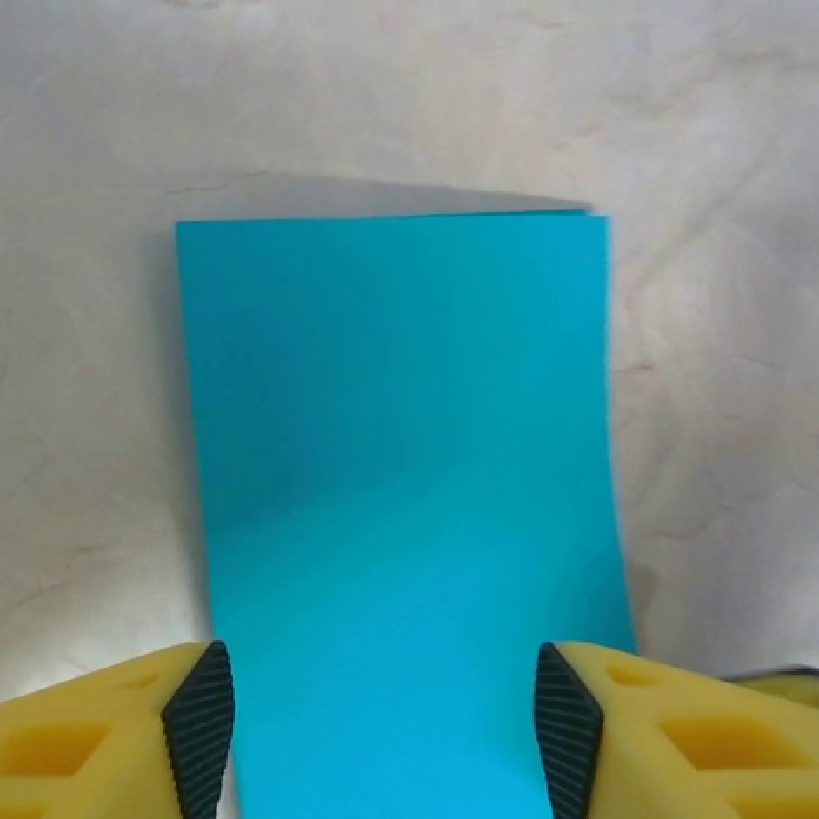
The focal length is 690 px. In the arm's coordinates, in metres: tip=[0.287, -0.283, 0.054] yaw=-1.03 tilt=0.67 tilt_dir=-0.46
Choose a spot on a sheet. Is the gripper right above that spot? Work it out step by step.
Sheet: pixel (395, 452)
Where the gripper would land: (271, 599)
Error right in the image: about 0.027 m
Error up in the image: about 0.025 m
Image right, in the arm's axes = (cos(yaw), sin(yaw)) = (cos(-1.03), sin(-1.03)) = (0.515, -0.857)
Image up, in the arm's axes = (-sin(yaw), cos(yaw)) = (0.857, 0.515)
Move = error right * image right + error up * image up = 0.027 * (0.515, -0.857) + 0.025 * (0.857, 0.515) = (0.035, -0.010) m
Goal = tip + move = (0.287, -0.283) + (0.035, -0.010) = (0.322, -0.293) m
Length of the move = sqrt(0.035^2 + (-0.010)^2) = 0.036 m
Lined up (within 0.02 m)? 0.036 >= 0.02, so no
